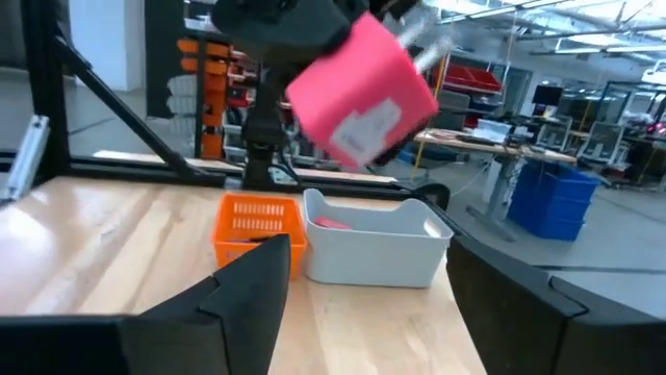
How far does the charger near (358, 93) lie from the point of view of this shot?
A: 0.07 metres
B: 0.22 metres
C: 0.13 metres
C: 0.13 metres
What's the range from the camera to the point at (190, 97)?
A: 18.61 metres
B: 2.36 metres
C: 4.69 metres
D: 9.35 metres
B: 2.36 metres
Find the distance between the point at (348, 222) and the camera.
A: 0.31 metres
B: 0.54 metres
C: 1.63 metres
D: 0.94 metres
B: 0.54 metres
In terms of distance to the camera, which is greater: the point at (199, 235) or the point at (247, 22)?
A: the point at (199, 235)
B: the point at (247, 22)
A: the point at (199, 235)
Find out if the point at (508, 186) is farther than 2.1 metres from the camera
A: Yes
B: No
A: Yes
